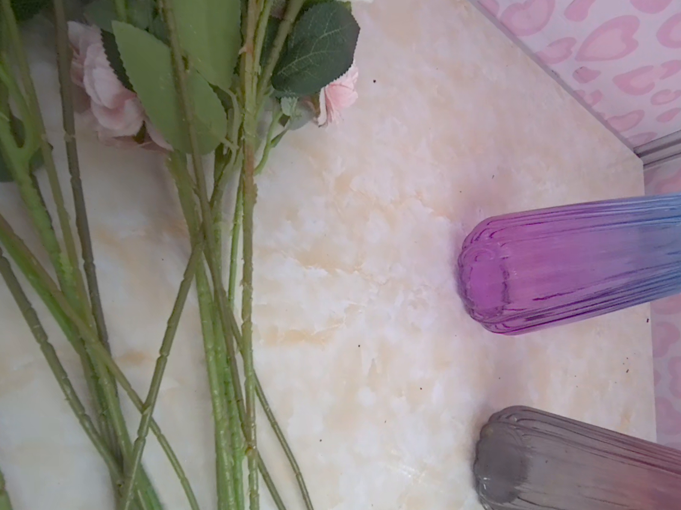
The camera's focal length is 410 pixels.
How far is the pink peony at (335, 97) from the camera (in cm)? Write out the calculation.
Actual size ≈ 3.6 cm
Opposite edges: (318, 115), (357, 77)
Size in pixels = sqrt((357 - 318)^2 + (115 - 77)^2) = 54 px
Distance = focal length * actual size / size in pixels = 410 * 3.6 / 54 = 27.3 cm
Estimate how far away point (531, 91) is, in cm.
49.3
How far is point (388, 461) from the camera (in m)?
0.311
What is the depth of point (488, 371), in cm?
39.6
